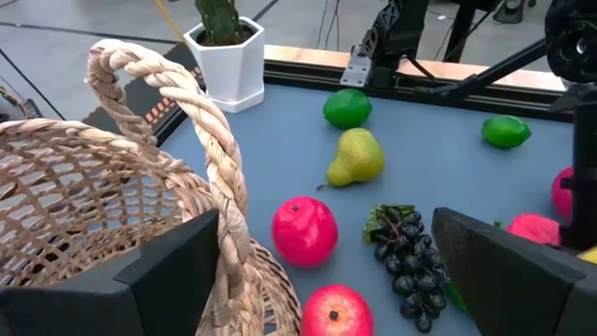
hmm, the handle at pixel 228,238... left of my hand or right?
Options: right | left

left

